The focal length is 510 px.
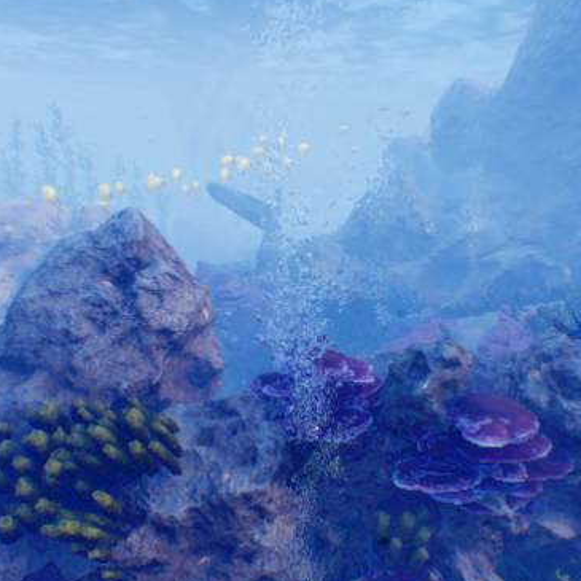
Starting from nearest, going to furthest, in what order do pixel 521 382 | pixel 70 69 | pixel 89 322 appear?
pixel 521 382
pixel 89 322
pixel 70 69

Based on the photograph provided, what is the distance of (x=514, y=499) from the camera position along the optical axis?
5.04 metres

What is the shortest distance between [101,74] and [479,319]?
150 ft

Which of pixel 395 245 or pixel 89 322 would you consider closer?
pixel 89 322

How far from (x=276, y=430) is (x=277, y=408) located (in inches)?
11.3

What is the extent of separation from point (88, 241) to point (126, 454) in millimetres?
2964

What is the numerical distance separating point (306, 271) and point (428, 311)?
428cm

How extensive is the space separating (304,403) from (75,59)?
43.8 meters

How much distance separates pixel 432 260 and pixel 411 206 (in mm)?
2138

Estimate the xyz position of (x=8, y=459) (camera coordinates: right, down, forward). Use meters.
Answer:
(-2.70, 1.65, 5.08)

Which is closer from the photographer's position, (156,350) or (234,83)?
(156,350)

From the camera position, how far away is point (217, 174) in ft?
170

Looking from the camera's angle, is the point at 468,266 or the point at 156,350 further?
the point at 468,266

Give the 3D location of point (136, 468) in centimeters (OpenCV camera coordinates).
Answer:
(-145, 172, 492)

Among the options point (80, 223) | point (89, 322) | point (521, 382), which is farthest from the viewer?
point (80, 223)

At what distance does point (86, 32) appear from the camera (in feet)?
106

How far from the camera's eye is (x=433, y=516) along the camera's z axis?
5.39 m

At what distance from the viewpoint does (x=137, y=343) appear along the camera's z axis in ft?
20.4

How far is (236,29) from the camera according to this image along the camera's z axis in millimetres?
31151

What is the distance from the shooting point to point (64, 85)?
55.5 meters

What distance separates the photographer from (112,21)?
2971 centimetres

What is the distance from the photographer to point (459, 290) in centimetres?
1514

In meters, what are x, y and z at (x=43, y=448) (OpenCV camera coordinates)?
(-2.27, 1.48, 4.86)
